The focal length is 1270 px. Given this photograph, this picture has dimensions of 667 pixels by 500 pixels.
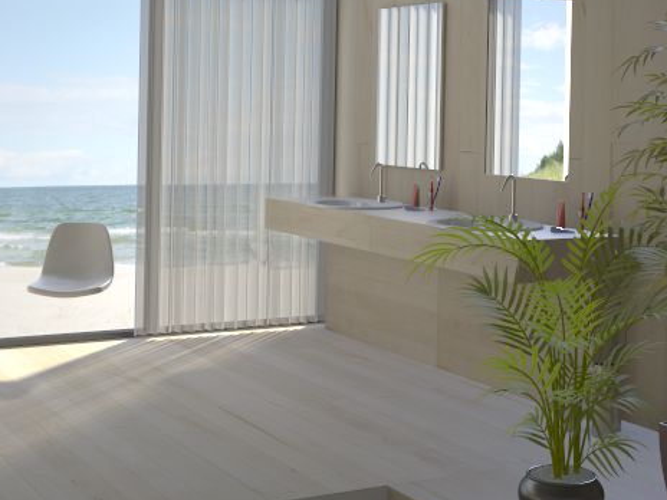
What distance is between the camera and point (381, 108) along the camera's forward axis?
7.05m

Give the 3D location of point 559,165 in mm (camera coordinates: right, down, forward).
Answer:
(1023, -379, 5709)

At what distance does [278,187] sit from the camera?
735 centimetres

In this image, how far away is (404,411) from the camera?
5.53 metres

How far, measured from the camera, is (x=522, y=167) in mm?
5960

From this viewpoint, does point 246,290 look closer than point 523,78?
No

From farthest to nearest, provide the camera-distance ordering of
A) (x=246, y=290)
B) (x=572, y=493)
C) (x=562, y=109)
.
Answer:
(x=246, y=290)
(x=562, y=109)
(x=572, y=493)

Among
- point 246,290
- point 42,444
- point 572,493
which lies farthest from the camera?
point 246,290

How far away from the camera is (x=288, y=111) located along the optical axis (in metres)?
7.33

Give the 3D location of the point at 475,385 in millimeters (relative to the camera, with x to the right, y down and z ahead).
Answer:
(666, 633, 6048)

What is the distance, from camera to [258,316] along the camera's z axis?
7.42m

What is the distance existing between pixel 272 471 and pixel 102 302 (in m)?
13.0

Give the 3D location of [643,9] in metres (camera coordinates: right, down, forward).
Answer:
(1.28, -0.99, 5.16)

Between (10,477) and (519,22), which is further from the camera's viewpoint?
(519,22)

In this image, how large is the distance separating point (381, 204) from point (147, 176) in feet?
4.23

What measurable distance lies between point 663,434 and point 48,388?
2.88 meters

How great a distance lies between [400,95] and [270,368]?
5.37 ft

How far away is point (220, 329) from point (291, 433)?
2297 millimetres

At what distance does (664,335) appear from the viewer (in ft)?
16.9

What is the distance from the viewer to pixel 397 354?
6782mm

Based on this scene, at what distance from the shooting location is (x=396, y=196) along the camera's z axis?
22.9 feet

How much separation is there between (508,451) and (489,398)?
876mm

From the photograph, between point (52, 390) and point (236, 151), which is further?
point (236, 151)
